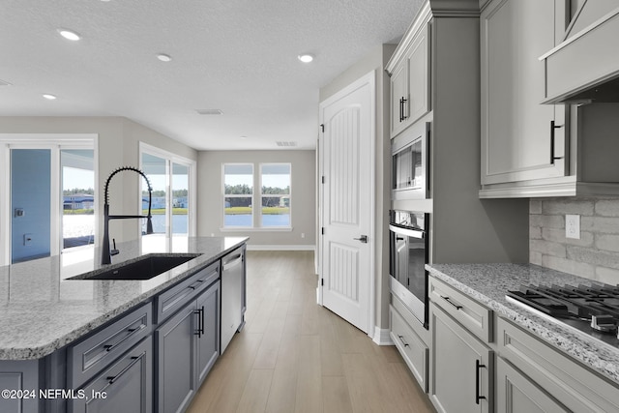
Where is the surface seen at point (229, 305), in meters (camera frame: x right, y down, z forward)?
(-0.68, 0.84, 2.64)

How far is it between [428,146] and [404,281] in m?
1.02

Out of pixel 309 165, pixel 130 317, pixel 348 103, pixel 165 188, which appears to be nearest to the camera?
pixel 130 317

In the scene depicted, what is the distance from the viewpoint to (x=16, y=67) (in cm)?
331

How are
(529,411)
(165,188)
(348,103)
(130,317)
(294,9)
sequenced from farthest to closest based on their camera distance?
(165,188) > (348,103) > (294,9) > (130,317) > (529,411)

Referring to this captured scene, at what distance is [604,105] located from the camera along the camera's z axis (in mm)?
1205

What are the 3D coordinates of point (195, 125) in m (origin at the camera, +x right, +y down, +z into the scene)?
(-2.11, -1.51, 5.78)

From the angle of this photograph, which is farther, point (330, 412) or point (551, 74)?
point (330, 412)

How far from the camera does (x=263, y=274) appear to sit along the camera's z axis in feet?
18.2

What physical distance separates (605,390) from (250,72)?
359 cm

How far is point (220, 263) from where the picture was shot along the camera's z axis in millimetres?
2416

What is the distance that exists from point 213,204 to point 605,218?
806 cm

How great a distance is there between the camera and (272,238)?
8.35 metres

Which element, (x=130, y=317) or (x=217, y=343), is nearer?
(x=130, y=317)

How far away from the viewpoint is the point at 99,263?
1.87 m

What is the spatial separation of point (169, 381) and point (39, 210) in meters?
5.33

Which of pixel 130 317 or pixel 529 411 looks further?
pixel 130 317

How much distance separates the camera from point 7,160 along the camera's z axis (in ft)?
17.1

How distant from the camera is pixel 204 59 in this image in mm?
3150

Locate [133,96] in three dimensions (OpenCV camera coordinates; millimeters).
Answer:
(-2364, -1485, 4199)

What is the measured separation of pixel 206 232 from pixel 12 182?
406 centimetres

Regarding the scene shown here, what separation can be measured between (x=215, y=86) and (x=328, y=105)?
1.44 metres

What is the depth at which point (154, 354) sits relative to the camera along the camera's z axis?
144cm
